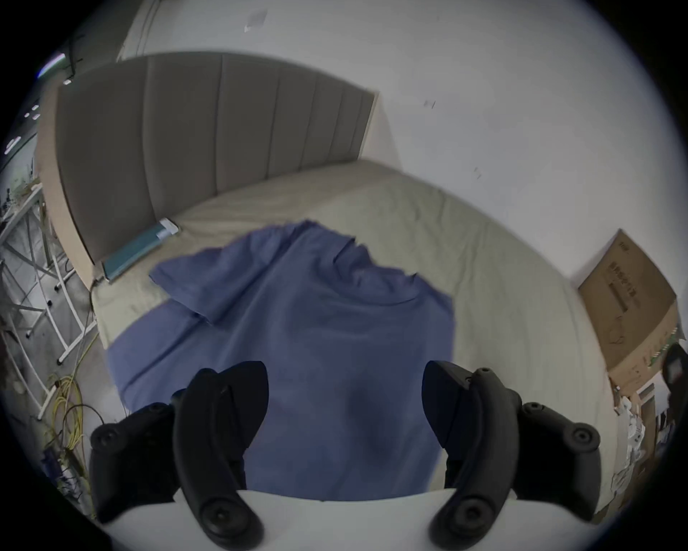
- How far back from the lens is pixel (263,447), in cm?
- approx. 12.5cm
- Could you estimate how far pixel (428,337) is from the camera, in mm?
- approx. 247mm
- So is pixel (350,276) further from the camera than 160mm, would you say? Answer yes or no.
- yes
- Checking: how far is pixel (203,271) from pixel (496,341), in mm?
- approx. 457mm
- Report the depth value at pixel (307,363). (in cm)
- approx. 19.1cm
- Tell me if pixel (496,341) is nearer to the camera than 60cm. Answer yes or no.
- yes
